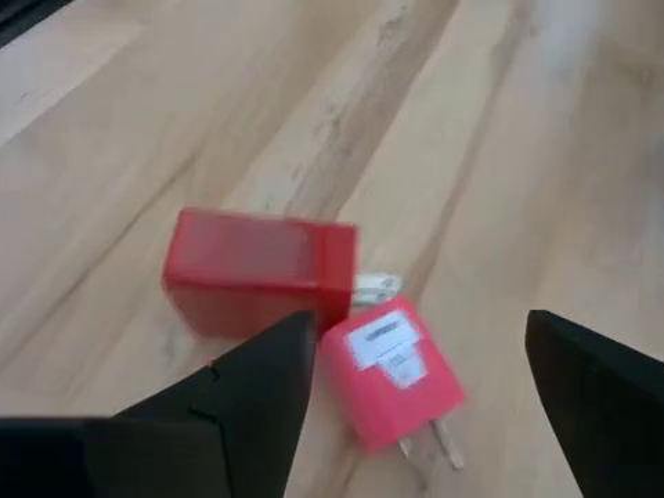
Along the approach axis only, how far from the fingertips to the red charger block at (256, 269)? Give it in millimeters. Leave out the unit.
22
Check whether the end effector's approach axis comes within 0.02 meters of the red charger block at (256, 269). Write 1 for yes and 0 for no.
0
